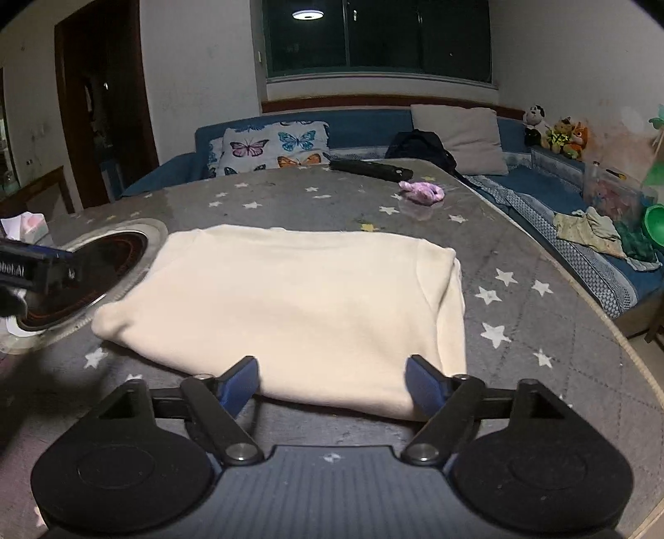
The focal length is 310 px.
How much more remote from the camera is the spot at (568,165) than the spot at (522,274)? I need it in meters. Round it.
1.1

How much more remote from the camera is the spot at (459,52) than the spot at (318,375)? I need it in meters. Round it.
1.9

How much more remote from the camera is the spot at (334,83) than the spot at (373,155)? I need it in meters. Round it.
0.3

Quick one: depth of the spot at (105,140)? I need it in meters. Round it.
2.2

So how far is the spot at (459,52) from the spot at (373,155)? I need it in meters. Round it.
1.6

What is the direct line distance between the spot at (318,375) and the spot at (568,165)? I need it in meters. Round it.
2.0

